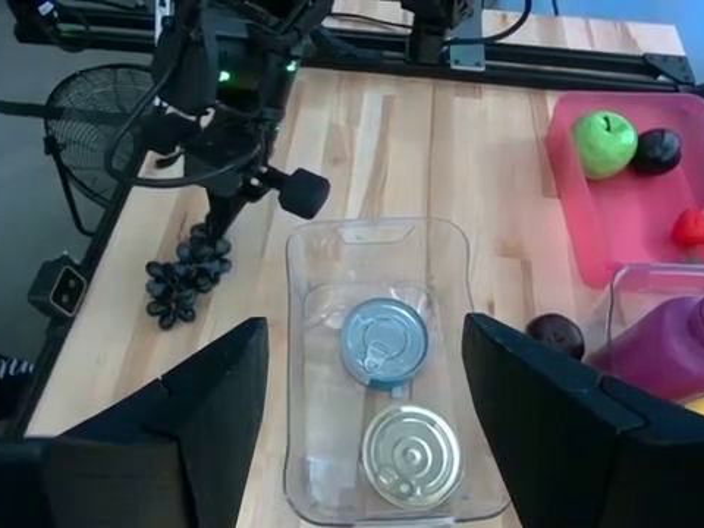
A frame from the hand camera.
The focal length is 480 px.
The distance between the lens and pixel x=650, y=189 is 61.6 centimetres.
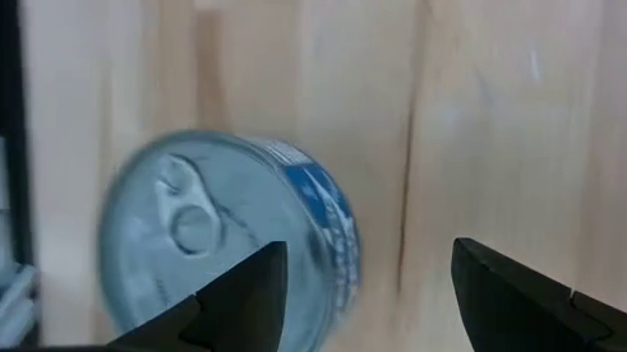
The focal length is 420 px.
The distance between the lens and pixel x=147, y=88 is 17.2 centimetres.
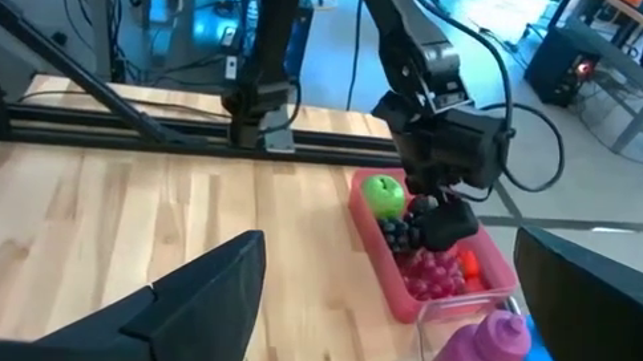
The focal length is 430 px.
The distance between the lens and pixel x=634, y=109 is 311.3 centimetres.
